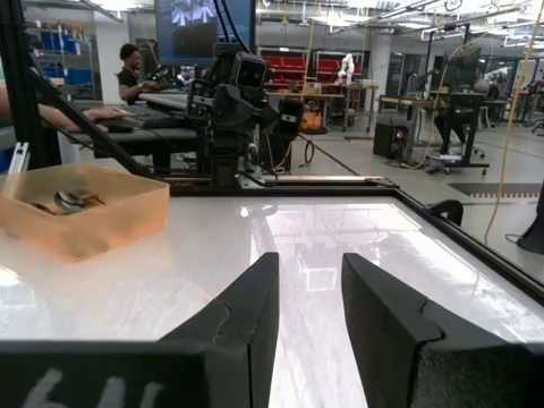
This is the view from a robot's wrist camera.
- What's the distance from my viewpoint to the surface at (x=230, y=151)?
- 75 centimetres
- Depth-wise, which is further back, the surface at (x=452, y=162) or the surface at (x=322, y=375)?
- the surface at (x=452, y=162)
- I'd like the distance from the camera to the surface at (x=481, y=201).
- 333 centimetres
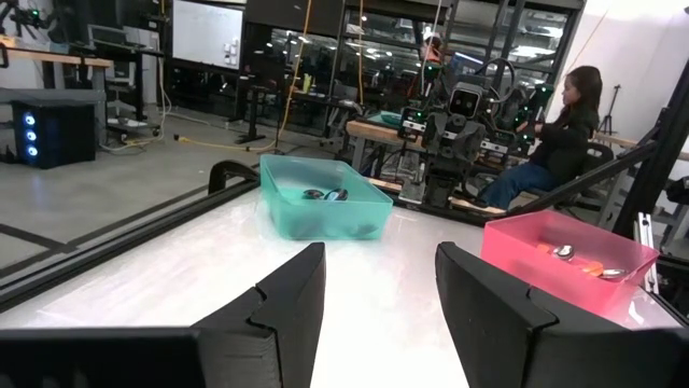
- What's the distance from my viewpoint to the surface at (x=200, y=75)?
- 493 centimetres
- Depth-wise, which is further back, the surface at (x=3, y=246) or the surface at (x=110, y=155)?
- the surface at (x=110, y=155)
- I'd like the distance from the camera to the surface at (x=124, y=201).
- 238 centimetres
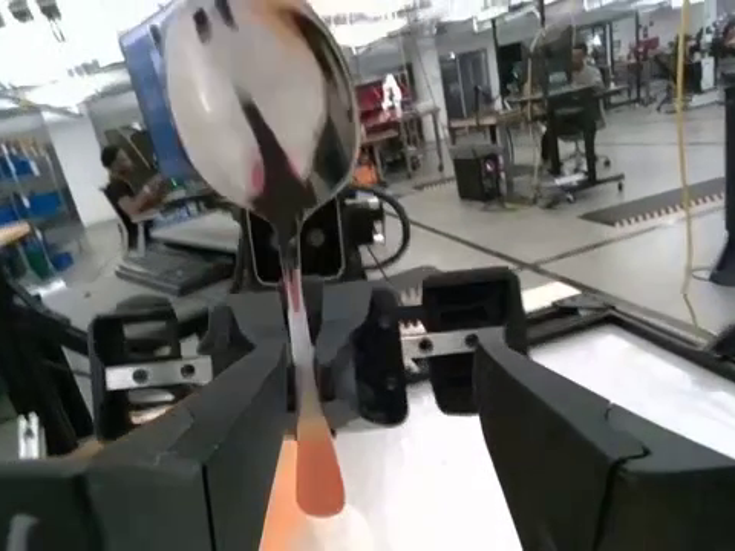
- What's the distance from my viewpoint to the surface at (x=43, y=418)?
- 53 centimetres
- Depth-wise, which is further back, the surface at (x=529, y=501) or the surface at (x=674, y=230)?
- the surface at (x=674, y=230)
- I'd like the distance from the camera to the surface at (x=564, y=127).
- 446 centimetres
